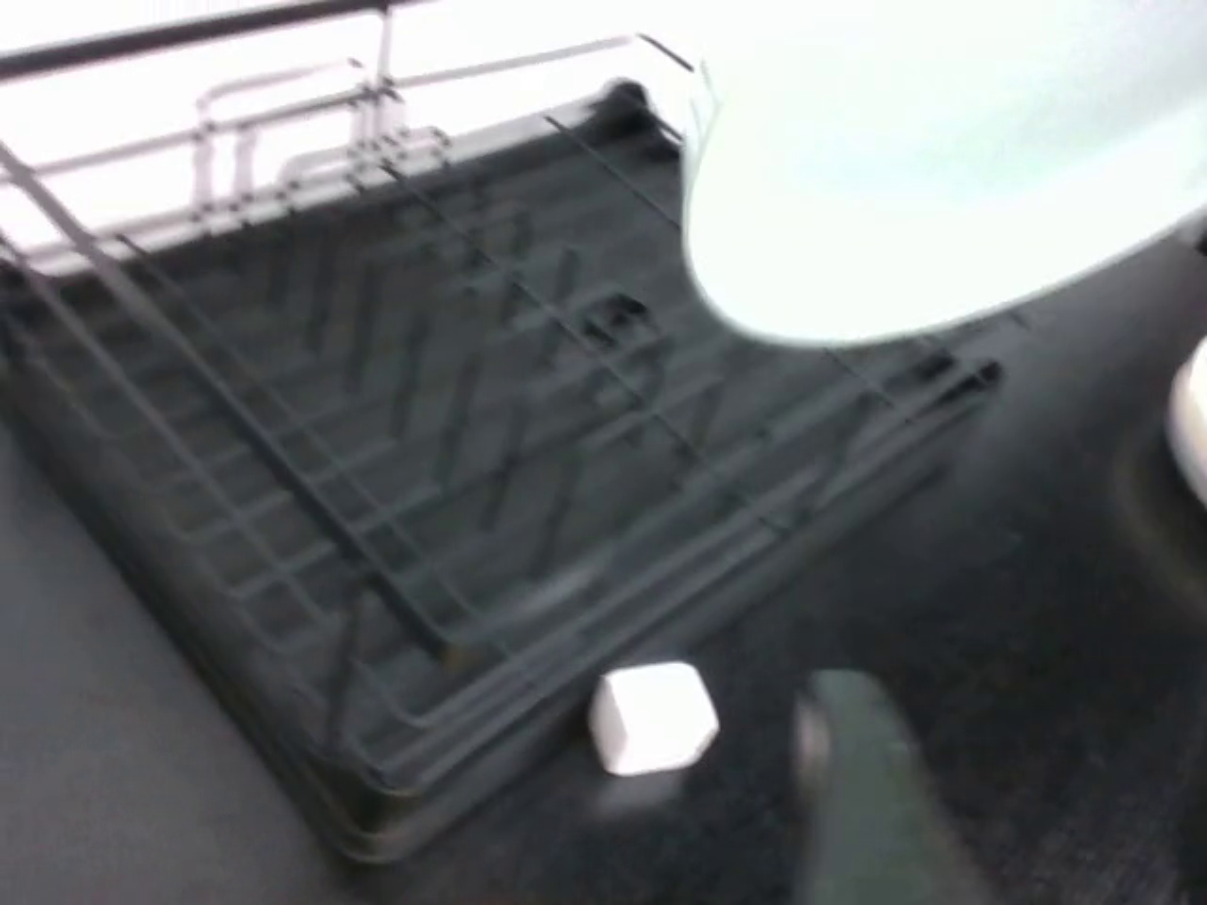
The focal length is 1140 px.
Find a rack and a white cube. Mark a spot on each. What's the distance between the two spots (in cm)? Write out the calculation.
Rack: at (421, 444), depth: about 52.9 cm
White cube: at (651, 717), depth: about 43.2 cm
Offset in the image plane: about 14.7 cm
Depth offset = 52.9 - 43.2 = 9.7 cm
Distance = sqrt(offset in the image plane^2 + depth offset^2) = sqrt(14.7^2 + 9.7^2) = 17.6 cm
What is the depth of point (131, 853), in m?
0.386
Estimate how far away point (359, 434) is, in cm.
52.1
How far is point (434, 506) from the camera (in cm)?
50.5
